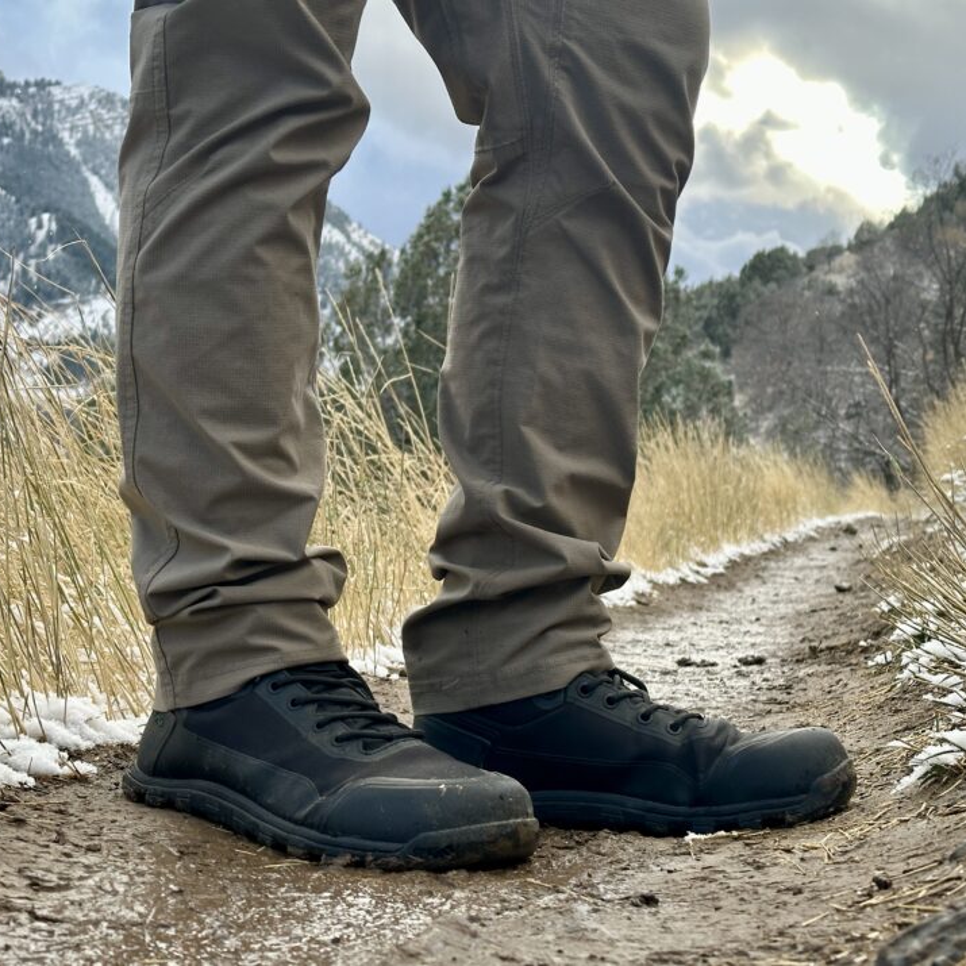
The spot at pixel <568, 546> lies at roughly 1116 millimetres from the camera.
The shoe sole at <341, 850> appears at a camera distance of 1004 millimetres.
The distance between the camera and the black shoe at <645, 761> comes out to 1108 millimetres.
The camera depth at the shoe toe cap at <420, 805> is 993 millimetres.
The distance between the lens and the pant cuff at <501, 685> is 1131 millimetres.
